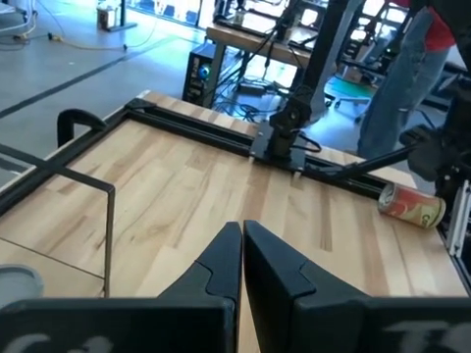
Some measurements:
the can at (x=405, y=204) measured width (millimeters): 65
